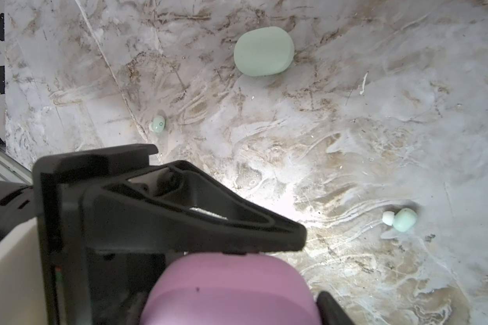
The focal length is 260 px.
If a spotlight crossed the photo starting at the left edge, would it light the white-tipped mint bud before or after lighting the centre? after
Suppose the white-tipped mint bud and a cup placed at the exact middle of the image trade positions. Which way does the cup travel, left or right? right
